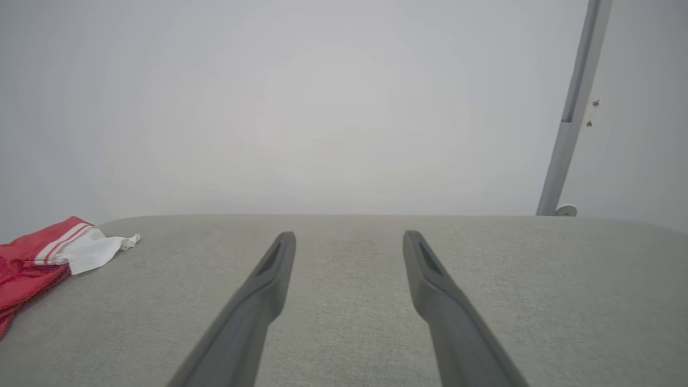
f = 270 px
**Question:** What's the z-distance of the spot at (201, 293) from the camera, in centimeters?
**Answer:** 31.7

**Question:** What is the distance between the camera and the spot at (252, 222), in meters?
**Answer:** 0.467

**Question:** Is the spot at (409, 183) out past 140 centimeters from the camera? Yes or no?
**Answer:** no

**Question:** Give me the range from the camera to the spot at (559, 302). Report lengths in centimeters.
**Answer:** 25.1

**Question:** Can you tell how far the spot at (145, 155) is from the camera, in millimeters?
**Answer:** 660

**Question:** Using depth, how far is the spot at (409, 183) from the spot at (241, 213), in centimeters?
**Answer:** 42.3

